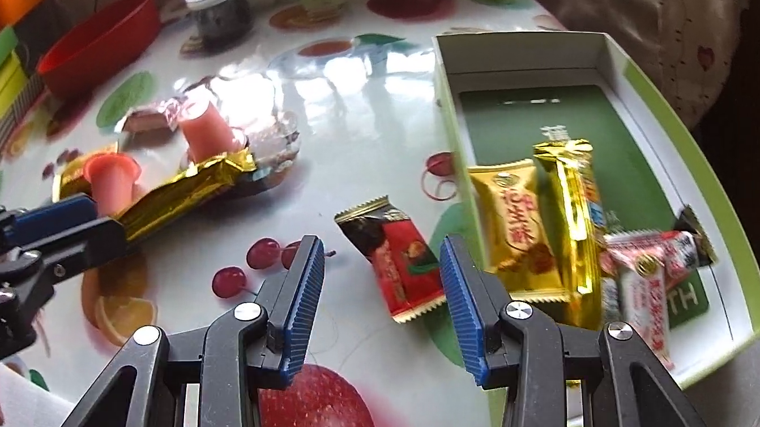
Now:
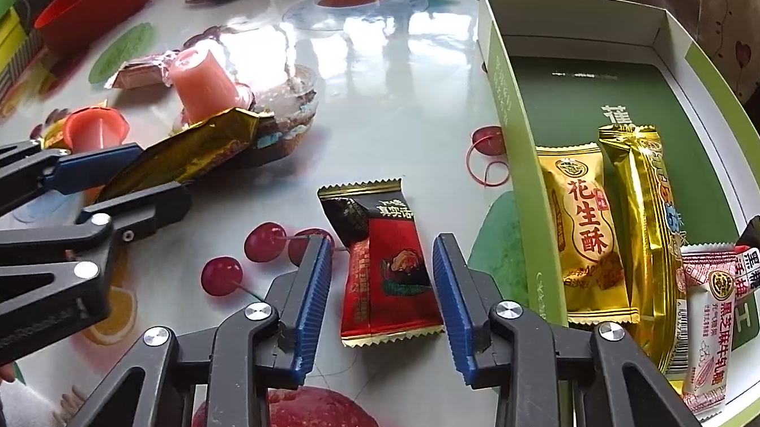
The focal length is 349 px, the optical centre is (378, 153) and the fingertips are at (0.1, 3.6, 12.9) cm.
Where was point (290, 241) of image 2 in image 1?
[282, 251]
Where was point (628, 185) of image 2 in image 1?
[558, 190]
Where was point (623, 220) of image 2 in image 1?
[556, 218]
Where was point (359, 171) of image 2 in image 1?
[341, 195]
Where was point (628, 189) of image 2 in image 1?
[558, 193]
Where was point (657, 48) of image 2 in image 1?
[600, 69]
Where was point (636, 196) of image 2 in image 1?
[564, 198]
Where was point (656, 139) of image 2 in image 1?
[586, 150]
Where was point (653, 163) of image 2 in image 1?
[579, 170]
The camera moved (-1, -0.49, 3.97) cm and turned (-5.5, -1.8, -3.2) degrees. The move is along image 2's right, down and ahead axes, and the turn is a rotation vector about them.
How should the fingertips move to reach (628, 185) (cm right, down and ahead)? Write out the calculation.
Match in image 1: (558, 190)
Lens distortion: too large to triangulate
Depth ~ 12.0 cm
Right of the camera ~ 10.6 cm
Down from the camera ~ 1.3 cm
From the fingertips = (right, down, depth) - fingertips = (10.6, 1.3, 12.0) - (0.1, 3.6, 12.9) = (10.5, -2.3, -0.9) cm
If I closed now, would that point be between the fingertips? no
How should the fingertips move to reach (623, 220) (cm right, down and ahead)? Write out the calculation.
Match in image 1: (556, 218)
Lens distortion: too large to triangulate
Depth ~ 11.9 cm
Right of the camera ~ 10.4 cm
Down from the camera ~ 2.8 cm
From the fingertips = (right, down, depth) - fingertips = (10.4, 2.8, 11.9) - (0.1, 3.6, 12.9) = (10.3, -0.8, -1.0) cm
If I closed now, would that point be between the fingertips? no
